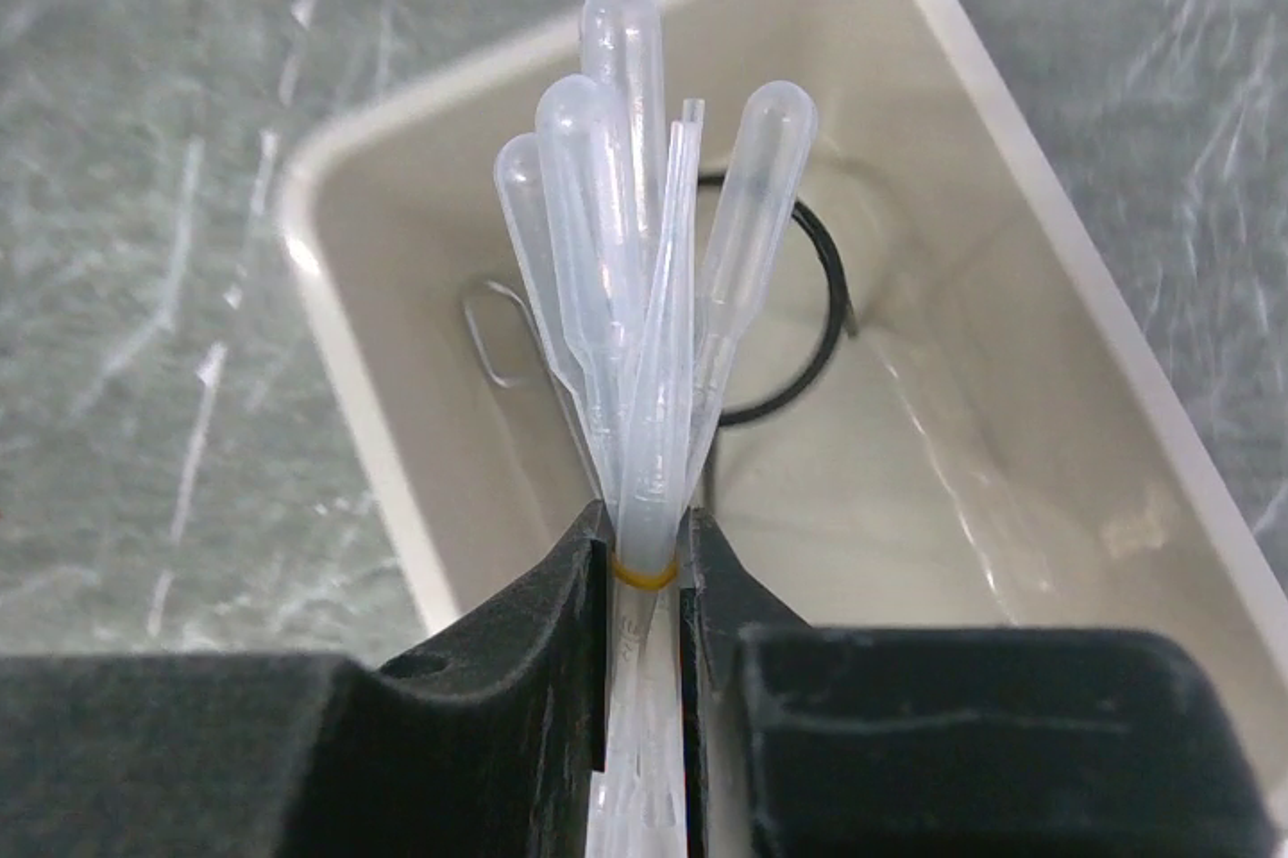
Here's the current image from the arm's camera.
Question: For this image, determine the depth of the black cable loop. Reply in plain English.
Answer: The photo places the black cable loop at a depth of 359 millimetres.

